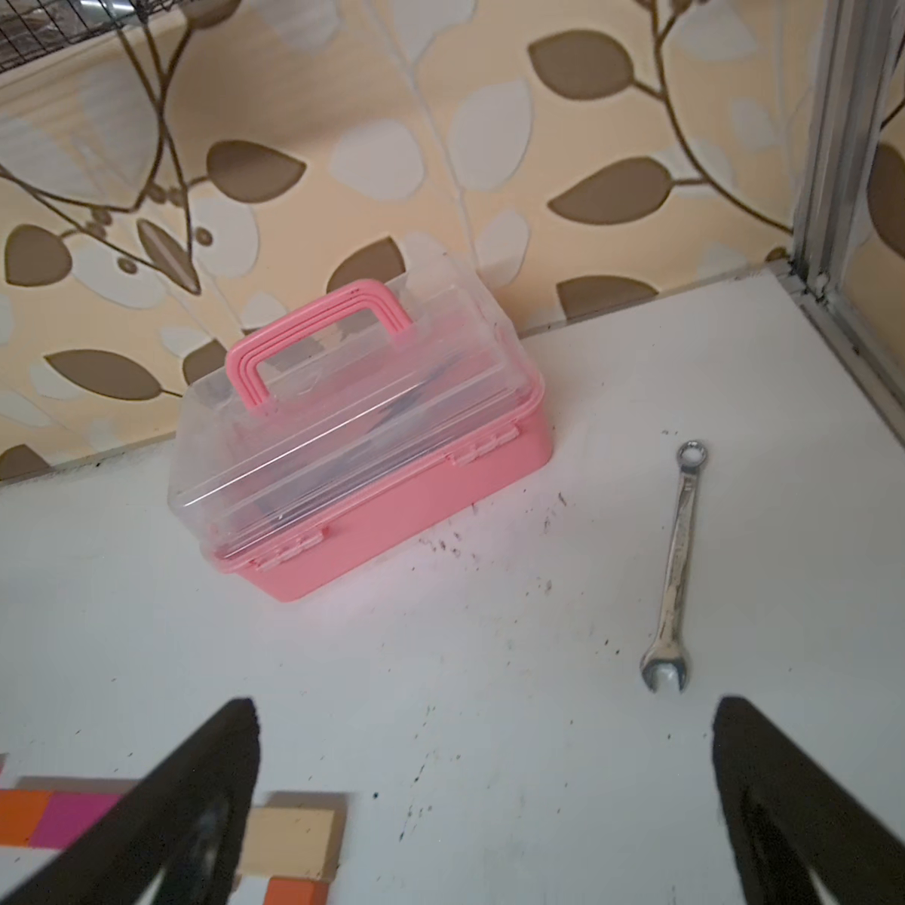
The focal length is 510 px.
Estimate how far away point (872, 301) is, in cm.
43.5
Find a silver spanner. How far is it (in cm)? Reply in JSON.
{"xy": [675, 564], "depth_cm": 33.2}
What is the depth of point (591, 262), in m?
0.51
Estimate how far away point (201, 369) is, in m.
0.57
